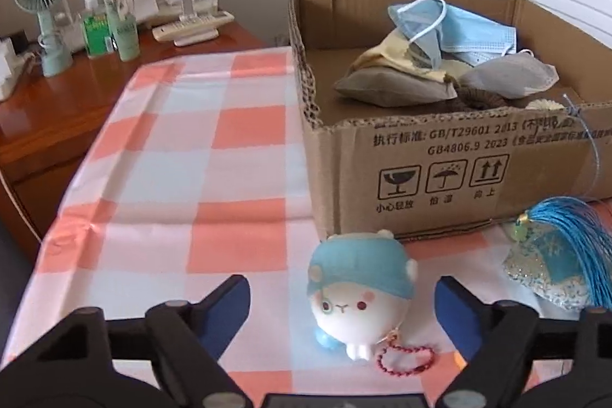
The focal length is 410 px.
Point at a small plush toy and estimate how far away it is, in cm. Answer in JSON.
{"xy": [362, 276], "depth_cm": 15.5}
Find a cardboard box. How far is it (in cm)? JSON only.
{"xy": [429, 170], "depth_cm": 18.9}
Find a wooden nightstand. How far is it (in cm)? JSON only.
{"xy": [43, 131], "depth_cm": 41.4}
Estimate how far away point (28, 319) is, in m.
0.170
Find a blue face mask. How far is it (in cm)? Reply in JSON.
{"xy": [475, 46], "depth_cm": 36.3}
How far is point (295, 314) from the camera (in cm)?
18.8
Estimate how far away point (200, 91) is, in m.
0.352
